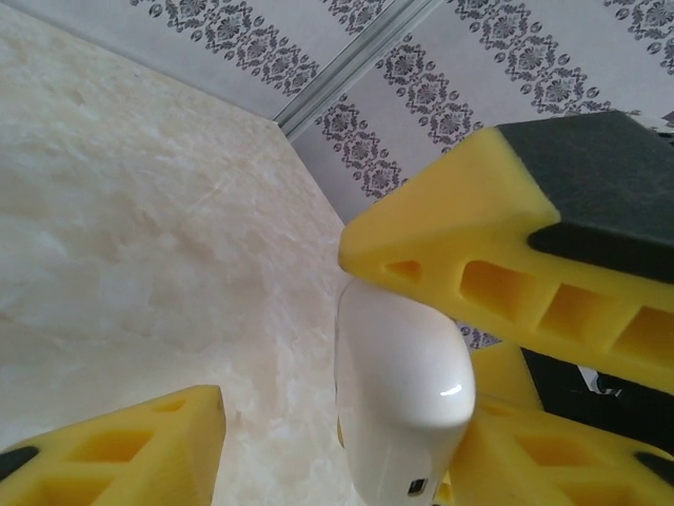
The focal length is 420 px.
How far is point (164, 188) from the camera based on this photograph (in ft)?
1.059

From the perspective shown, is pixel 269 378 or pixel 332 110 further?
pixel 332 110

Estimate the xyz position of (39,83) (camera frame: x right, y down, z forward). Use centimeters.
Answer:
(-19.9, -11.8, 28.1)

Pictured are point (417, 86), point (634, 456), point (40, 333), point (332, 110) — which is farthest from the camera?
point (332, 110)

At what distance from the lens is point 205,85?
1.773 feet

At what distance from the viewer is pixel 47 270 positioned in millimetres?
205

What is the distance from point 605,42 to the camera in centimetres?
53.1

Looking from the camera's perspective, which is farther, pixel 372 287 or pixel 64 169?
pixel 64 169

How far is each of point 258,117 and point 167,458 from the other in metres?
0.594

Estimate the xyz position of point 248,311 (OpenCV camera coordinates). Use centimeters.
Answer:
(-6.2, 4.1, 31.3)

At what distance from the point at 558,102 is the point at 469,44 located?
6.00 inches

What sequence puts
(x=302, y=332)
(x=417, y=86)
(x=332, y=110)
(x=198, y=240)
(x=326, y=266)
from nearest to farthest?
(x=198, y=240) → (x=302, y=332) → (x=326, y=266) → (x=417, y=86) → (x=332, y=110)

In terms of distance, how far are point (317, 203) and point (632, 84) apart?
432 mm

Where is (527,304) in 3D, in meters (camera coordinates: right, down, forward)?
(0.031, 0.007, 0.064)

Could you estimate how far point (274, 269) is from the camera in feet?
1.249

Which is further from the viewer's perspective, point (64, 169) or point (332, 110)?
point (332, 110)

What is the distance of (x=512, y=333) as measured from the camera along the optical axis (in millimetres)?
68

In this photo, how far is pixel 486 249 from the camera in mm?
63

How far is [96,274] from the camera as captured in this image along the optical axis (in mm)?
226

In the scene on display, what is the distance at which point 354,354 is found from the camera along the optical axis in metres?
0.075

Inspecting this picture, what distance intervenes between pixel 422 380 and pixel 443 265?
0.019 m

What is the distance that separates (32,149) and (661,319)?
29.9cm

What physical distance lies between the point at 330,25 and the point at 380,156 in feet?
0.662
